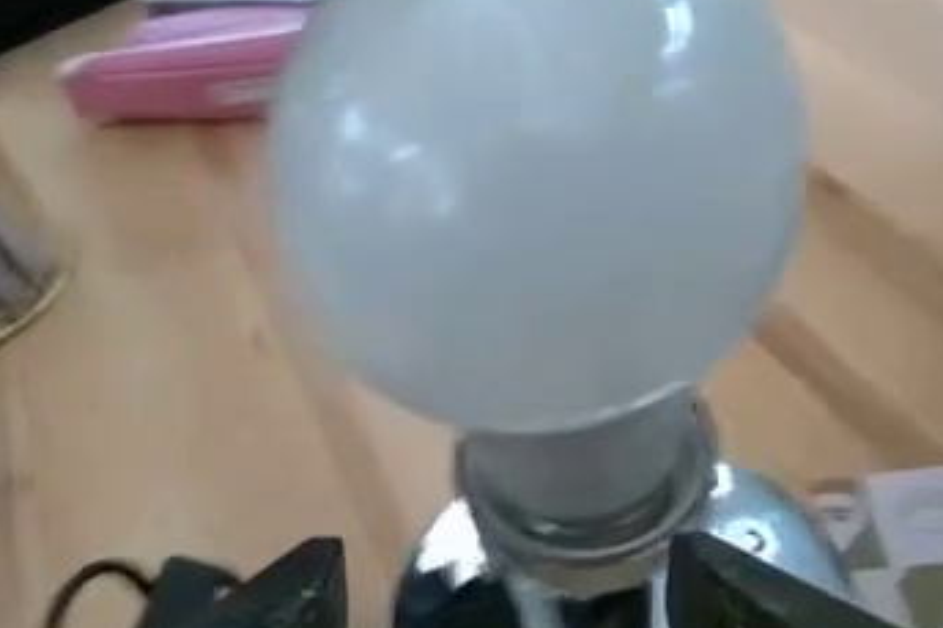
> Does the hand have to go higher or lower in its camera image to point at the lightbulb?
up
